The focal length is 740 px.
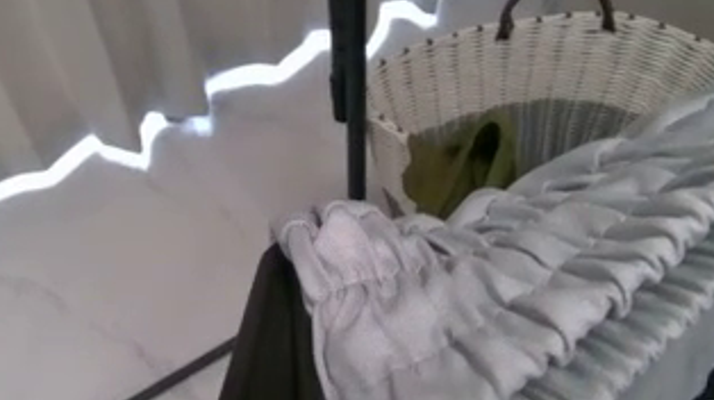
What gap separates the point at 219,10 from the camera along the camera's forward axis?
1512 millimetres

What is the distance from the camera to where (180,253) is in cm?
135.1

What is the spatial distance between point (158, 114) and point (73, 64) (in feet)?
0.760

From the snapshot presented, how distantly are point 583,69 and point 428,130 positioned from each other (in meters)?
0.222

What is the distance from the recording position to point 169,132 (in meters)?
1.563

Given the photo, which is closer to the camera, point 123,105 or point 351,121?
point 351,121

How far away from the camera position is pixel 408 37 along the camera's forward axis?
5.802ft

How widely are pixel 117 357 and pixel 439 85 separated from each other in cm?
68.6

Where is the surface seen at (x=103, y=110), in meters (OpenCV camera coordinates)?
(-0.509, -0.181, 1.445)

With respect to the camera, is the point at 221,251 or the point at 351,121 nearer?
the point at 351,121

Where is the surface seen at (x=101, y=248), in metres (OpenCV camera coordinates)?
(-0.489, 0.093, 1.356)

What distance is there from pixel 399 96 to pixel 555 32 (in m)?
0.218

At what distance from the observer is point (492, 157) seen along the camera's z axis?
0.786m

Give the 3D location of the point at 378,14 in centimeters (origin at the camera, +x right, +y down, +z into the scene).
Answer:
(4.5, -42.4, 176.8)

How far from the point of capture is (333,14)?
2.738 ft

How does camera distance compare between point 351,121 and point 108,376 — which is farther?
point 108,376

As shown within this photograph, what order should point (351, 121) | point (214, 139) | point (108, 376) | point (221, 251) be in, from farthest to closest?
point (214, 139), point (221, 251), point (108, 376), point (351, 121)

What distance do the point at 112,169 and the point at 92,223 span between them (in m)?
0.152

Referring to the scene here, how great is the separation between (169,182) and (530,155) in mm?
707

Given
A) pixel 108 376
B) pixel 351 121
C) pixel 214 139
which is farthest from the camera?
pixel 214 139

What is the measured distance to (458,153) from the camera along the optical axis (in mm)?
807

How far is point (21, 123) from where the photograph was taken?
137.6cm

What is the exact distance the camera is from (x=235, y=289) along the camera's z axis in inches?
50.63
